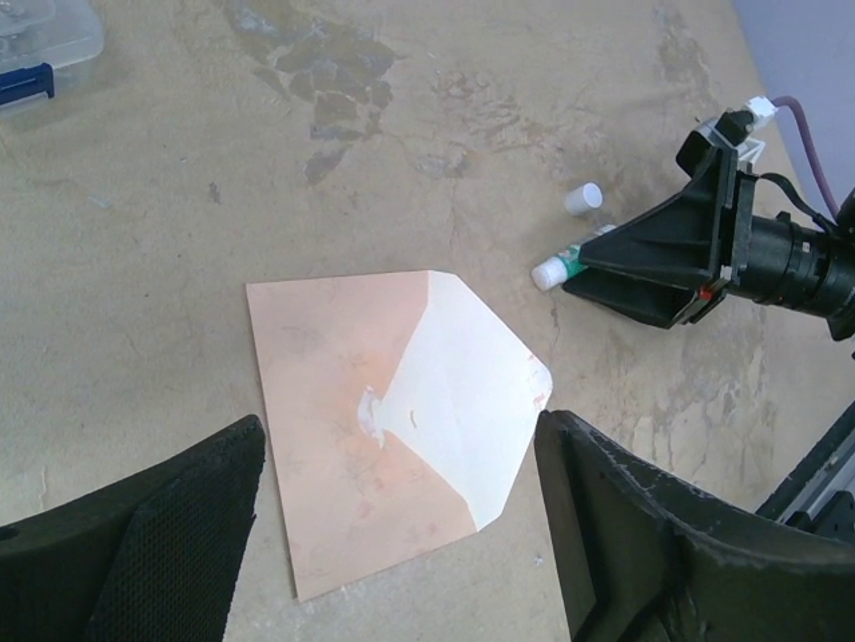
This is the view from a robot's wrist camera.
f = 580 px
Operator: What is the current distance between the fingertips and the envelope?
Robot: Close to 18.1 centimeters.
